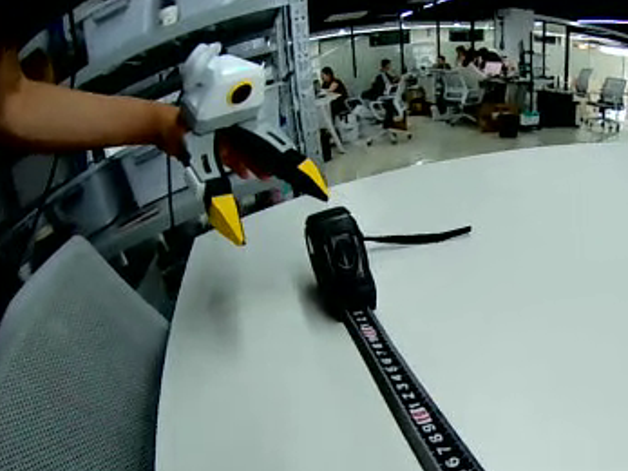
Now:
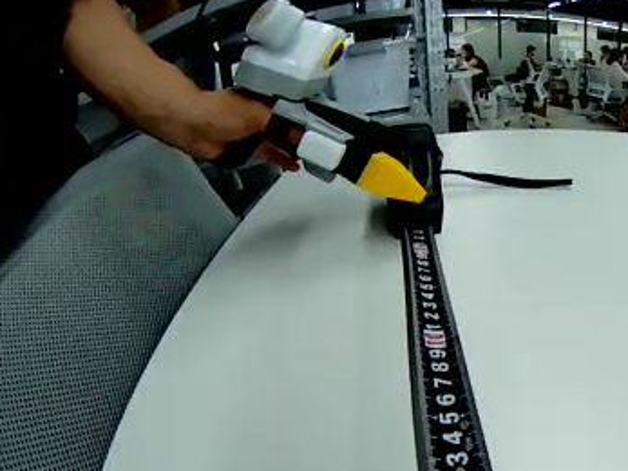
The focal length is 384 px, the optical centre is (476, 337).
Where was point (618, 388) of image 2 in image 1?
[563, 415]
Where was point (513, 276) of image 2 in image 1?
[453, 339]
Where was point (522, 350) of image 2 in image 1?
[485, 404]
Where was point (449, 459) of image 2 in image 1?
out of view
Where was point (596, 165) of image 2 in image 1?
[485, 200]
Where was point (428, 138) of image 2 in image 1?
[351, 226]
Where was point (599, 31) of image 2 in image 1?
[452, 33]
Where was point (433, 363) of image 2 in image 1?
[429, 436]
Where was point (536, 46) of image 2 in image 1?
[391, 58]
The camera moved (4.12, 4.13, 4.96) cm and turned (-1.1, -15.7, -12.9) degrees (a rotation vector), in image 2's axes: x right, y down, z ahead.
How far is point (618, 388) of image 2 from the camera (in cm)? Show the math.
In image 1: (563, 415)
Lens distortion: too large to triangulate
Depth by eye: about 17.4 cm
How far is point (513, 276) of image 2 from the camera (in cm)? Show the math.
In image 1: (453, 339)
Lens distortion: small
Corrected for the turn = (453, 339) rotated by (1.1, 15.7, 12.9) degrees = (560, 338)
Disparity in y = 338 - 276 = 62 px
Pixels from centre = 338 - 337 = 1 px
Depth = (focal length * move down - pixels from centre * move ahead) / disparity = (384 * 4.13 - 1 * 4.96) / 62 = (1585.92 - 4.96) / 62 = 1580.96 / 62 = 25.5 cm
